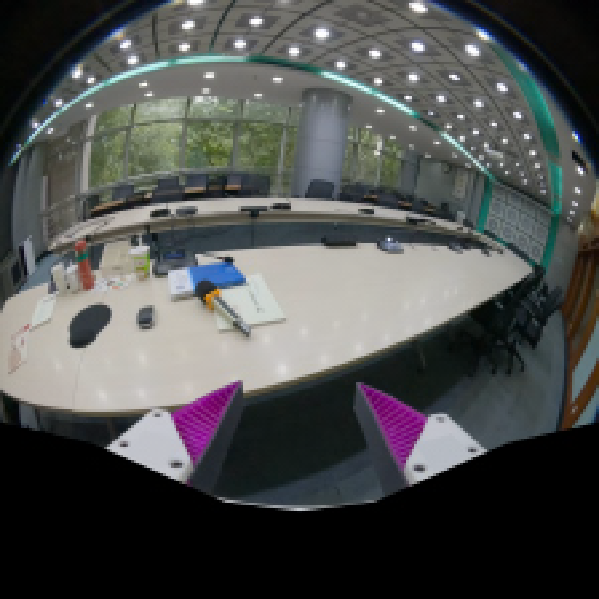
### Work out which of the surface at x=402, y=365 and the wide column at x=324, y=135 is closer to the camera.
The surface at x=402, y=365.

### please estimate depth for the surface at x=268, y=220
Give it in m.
2.155 m.

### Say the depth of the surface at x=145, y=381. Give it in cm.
45.0 cm.

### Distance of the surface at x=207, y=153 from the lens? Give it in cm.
438.4 cm.

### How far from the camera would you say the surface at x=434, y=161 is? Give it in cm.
708.5 cm.

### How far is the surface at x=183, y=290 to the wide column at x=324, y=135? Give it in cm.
416.5 cm.

